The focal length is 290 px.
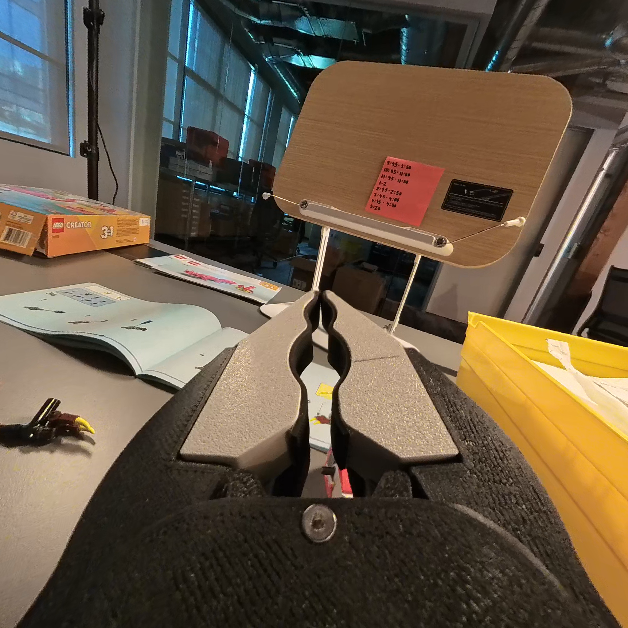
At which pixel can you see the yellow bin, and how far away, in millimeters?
(562, 416), 171 millimeters

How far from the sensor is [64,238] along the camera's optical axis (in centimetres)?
44.1

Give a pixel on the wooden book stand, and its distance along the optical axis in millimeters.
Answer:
(419, 159), 381 millimeters

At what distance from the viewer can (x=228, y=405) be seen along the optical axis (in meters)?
0.077

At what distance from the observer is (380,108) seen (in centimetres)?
40.6

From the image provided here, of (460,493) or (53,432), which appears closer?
(460,493)

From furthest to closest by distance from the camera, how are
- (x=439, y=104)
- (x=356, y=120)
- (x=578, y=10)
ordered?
(x=578, y=10)
(x=356, y=120)
(x=439, y=104)

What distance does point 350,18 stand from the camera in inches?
115.86

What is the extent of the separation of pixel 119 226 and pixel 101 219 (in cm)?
5.2

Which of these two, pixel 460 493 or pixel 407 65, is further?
pixel 407 65

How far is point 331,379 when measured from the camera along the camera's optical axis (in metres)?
0.311

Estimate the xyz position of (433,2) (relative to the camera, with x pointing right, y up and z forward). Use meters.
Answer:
(0.864, 2.235, 2.133)

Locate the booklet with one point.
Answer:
[97,321]

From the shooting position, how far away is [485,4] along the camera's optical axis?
6.716ft

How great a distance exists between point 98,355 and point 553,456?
13.51 inches

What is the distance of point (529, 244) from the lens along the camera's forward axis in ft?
11.342

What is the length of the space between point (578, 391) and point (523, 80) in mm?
360

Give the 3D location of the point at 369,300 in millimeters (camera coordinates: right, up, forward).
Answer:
(551, 132, 2900)

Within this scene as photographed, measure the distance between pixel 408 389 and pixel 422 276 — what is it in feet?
13.815

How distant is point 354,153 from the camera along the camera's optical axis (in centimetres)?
41.4
